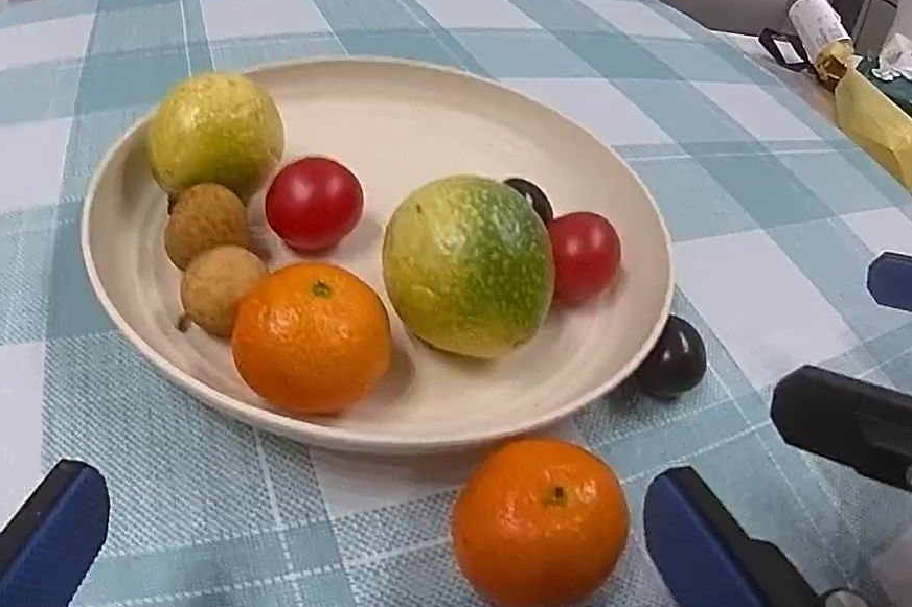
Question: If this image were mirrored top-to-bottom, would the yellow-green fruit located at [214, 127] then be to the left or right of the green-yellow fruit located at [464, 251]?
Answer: left

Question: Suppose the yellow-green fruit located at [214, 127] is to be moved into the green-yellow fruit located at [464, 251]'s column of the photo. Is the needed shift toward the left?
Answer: no

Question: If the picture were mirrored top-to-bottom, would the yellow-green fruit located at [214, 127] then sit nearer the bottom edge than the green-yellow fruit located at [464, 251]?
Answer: yes

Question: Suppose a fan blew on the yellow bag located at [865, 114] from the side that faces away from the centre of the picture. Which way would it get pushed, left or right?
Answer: left

